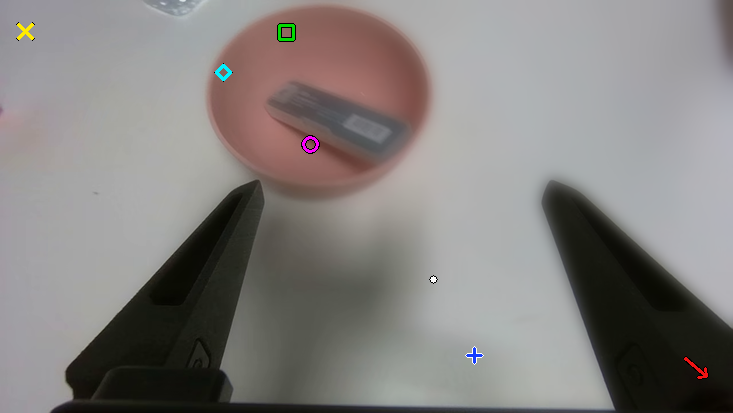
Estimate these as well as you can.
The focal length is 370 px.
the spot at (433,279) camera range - 280 mm
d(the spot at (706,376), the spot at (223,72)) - 283 mm
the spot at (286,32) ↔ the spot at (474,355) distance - 277 mm
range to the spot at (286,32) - 287 mm
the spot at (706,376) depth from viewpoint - 62 mm
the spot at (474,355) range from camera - 259 mm
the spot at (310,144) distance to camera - 310 mm
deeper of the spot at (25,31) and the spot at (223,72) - the spot at (25,31)
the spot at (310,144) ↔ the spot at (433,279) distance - 147 mm
